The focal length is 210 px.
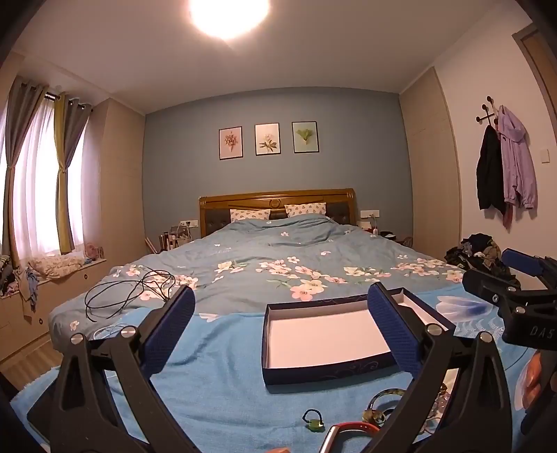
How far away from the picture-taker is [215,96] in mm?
2374

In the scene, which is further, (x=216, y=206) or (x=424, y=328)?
(x=216, y=206)

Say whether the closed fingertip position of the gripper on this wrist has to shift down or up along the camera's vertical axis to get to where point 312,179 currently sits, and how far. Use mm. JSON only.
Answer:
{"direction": "up", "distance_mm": 561}

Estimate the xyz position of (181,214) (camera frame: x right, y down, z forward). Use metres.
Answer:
(-1.255, -0.140, 2.525)

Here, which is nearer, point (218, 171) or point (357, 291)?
point (357, 291)

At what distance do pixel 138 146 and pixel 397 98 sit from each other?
365.2cm

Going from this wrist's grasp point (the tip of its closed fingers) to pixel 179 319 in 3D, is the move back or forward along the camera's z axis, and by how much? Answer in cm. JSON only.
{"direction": "back", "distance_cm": 4.4}

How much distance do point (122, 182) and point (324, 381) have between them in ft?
9.353

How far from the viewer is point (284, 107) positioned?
236.0cm

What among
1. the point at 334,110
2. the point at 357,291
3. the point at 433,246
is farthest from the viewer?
the point at 334,110

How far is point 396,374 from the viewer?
20.1 centimetres

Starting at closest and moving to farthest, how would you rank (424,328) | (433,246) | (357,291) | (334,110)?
(424,328) < (357,291) < (433,246) < (334,110)

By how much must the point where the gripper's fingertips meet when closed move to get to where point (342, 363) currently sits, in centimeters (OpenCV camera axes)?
(7.5, 13.4, 8.4)

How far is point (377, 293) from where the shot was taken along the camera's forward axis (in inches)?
3.83

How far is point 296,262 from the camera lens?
1007mm

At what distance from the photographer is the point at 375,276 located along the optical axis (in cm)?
81.2

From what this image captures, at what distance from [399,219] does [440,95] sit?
161.6 cm

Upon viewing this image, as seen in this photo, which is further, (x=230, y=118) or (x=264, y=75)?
(x=230, y=118)

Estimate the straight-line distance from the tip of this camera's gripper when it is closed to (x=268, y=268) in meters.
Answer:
0.721

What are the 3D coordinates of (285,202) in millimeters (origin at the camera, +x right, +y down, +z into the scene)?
(52, -249, 2364)

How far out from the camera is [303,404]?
0.182 m

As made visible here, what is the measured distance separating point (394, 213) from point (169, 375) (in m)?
2.750

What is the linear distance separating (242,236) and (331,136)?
1.593m

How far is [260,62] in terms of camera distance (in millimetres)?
1766

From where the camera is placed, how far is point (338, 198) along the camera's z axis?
7.737 feet

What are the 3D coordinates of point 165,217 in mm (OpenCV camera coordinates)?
(-1516, -99, 2541)

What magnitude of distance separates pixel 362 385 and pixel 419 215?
2658 mm
